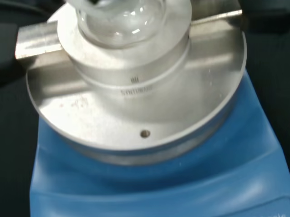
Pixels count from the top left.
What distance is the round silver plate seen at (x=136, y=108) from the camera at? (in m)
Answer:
0.160 m.
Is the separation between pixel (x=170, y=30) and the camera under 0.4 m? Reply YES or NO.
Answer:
YES.
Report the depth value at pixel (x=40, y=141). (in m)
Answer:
0.197 m.
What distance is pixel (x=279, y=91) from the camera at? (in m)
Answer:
0.253 m.
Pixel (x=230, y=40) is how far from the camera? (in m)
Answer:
0.174 m.
